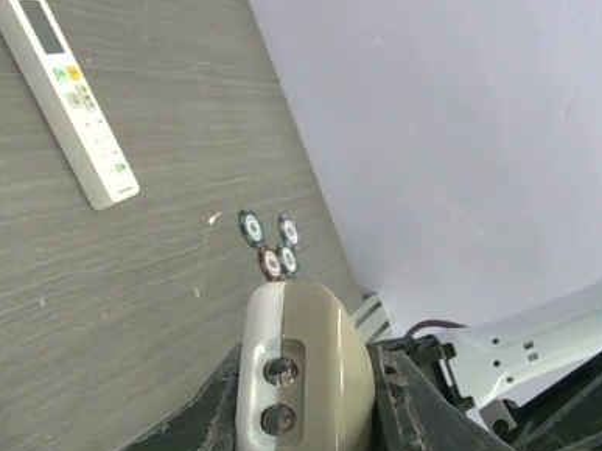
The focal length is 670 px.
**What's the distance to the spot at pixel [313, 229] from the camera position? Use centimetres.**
80.5cm

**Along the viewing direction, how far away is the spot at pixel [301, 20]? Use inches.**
34.8in

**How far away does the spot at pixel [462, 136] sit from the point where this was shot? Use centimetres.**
82.9cm

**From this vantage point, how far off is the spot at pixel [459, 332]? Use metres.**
0.556m

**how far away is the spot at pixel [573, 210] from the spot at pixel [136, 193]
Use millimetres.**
530mm

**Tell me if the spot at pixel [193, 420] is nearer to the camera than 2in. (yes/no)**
no

